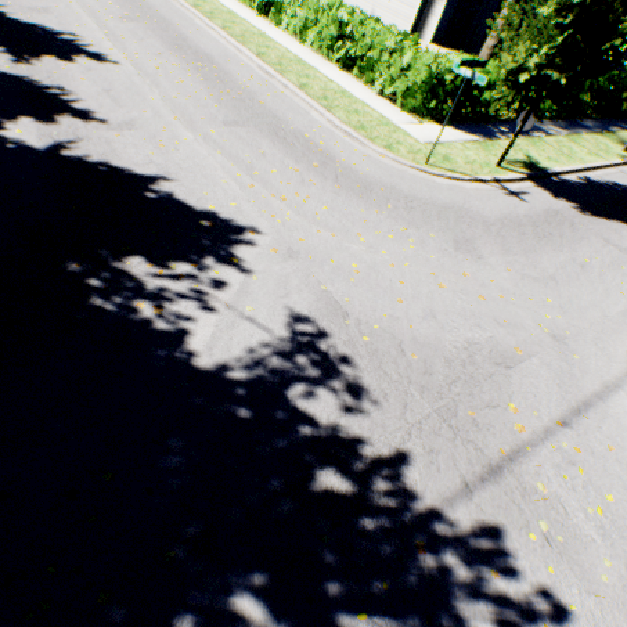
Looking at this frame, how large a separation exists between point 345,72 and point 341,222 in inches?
392

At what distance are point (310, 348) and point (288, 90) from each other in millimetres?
10311

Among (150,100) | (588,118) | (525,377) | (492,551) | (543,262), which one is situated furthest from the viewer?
(588,118)

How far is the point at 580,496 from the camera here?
565cm

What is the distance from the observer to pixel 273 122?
37.2 feet

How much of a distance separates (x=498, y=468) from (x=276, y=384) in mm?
2879

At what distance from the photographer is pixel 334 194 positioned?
369 inches

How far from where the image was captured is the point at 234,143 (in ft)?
32.5

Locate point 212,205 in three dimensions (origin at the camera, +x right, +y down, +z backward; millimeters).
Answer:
(-1862, -1969, -7884)

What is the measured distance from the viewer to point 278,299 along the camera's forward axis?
260 inches

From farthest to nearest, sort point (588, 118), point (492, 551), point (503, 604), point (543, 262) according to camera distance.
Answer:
point (588, 118) > point (543, 262) > point (492, 551) > point (503, 604)

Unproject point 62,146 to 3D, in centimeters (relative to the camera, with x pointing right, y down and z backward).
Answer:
(-478, -319, -800)

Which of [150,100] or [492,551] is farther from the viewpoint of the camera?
[150,100]

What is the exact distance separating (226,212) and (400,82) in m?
9.36

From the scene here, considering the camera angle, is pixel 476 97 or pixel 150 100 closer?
pixel 150 100

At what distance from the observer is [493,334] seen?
7.45 metres

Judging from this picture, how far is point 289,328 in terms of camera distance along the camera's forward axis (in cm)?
626

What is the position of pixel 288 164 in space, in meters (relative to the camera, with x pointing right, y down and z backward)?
(-0.59, -3.36, -9.84)

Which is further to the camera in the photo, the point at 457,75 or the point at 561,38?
the point at 457,75

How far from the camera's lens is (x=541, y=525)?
5.21 meters

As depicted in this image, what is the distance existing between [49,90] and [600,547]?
1258 cm

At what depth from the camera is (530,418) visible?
6341mm

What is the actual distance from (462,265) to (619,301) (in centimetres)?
332
